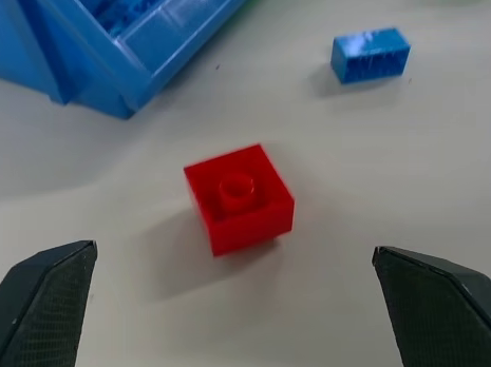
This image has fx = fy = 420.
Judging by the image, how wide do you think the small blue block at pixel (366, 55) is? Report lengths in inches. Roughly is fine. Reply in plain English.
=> Best guess: 1 inch.
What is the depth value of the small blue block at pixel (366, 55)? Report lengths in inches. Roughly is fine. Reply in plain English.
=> It's roughly 8 inches from the lens.
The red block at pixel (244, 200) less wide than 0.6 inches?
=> Nope
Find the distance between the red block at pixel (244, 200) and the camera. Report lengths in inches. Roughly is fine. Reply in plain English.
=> About 6 inches.
